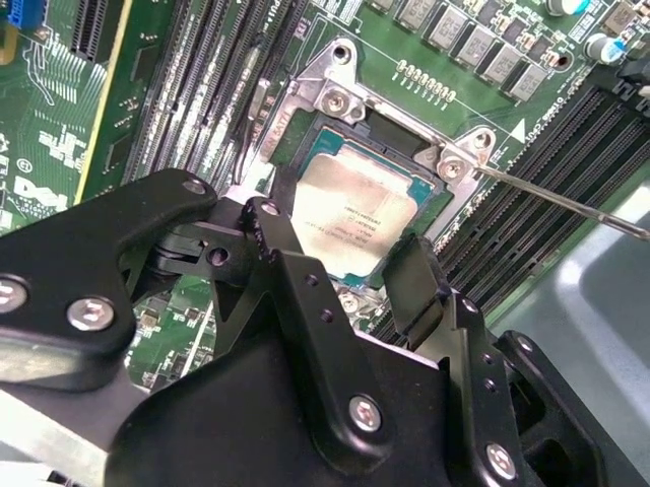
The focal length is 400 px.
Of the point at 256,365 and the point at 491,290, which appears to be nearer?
the point at 256,365

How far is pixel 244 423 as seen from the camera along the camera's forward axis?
6.0cm

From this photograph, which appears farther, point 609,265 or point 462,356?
point 609,265

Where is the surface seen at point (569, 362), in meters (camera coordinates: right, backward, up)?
(0.092, -0.148, -0.045)

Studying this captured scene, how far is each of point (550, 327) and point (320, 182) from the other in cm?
11.1

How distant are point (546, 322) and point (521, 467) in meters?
0.111

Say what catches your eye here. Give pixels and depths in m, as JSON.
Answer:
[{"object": "thin steel lever", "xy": [559, 198], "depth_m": 0.107}, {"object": "cpu", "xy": [355, 208], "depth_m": 0.147}]

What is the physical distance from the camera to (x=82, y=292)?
0.062 m

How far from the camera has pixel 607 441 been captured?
0.090 meters

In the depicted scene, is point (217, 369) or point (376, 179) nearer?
point (217, 369)

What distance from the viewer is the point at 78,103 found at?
0.135 metres

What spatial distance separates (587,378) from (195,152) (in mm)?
160

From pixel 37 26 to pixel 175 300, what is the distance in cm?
11.2

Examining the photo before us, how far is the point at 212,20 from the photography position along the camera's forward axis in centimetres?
12.1

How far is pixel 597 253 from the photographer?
160 mm

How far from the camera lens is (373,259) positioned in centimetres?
15.9

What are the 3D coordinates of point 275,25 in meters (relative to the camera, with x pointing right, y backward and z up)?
(-0.015, -0.121, 0.066)

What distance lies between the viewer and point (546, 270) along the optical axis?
6.67 inches
